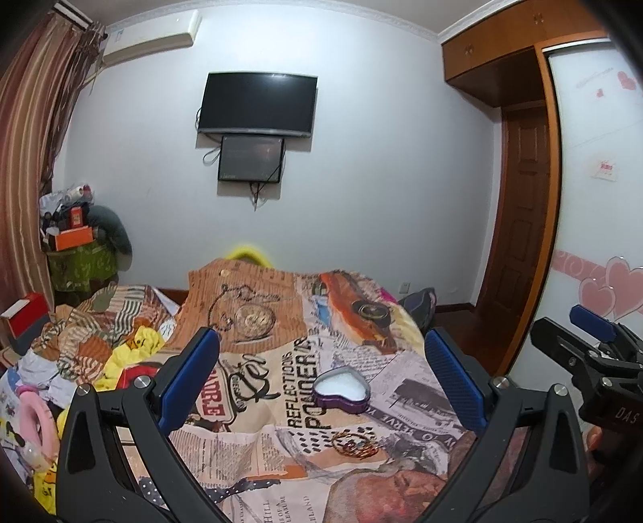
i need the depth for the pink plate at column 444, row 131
The camera can't see the pink plate from here.
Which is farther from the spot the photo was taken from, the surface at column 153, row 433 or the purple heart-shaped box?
the purple heart-shaped box
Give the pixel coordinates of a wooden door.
column 523, row 241
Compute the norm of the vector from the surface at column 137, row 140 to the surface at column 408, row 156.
193.7 cm
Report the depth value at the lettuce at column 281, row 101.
I don't see the lettuce anywhere in the frame.
